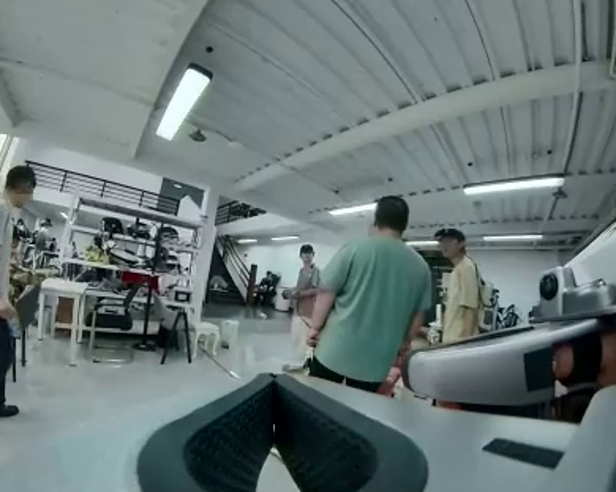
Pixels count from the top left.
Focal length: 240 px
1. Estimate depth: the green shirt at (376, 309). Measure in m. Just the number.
1.17
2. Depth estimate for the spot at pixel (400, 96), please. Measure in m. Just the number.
2.02
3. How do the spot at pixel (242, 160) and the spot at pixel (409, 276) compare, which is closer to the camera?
spot at pixel (409, 276)
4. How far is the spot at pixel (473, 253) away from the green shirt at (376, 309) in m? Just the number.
5.60
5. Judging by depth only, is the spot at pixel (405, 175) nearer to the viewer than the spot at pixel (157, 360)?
no
